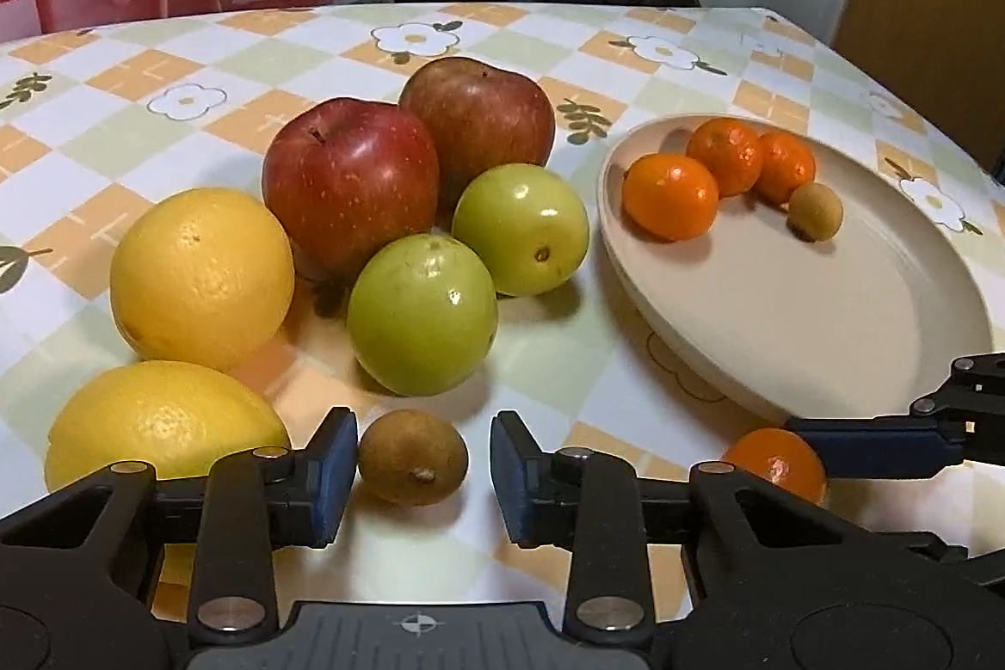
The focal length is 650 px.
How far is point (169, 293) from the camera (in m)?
0.17
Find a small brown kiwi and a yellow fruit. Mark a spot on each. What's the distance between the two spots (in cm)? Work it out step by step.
Small brown kiwi: at (411, 457), depth: about 15.1 cm
Yellow fruit: at (200, 279), depth: about 17.1 cm
Gap across the image: about 7.2 cm
Depth gap = 17.1 - 15.1 = 2.0 cm
Distance = sqrt(gap across the image^2 + depth gap^2) = sqrt(7.2^2 + 2.0^2) = 7.5 cm
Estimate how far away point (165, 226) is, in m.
0.17
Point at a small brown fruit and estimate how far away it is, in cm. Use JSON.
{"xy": [812, 213], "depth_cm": 25.8}
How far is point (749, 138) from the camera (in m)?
0.27
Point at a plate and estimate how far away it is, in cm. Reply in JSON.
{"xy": [851, 326], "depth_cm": 23.2}
